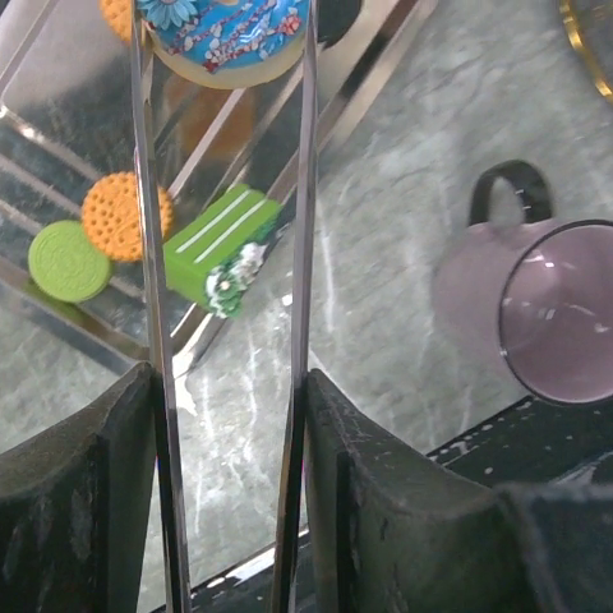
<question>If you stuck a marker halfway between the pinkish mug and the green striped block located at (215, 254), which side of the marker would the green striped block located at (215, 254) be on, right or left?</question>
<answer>left</answer>
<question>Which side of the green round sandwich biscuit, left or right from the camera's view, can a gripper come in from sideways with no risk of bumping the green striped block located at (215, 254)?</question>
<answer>left</answer>
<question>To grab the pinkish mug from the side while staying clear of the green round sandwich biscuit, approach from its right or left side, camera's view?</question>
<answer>right</answer>
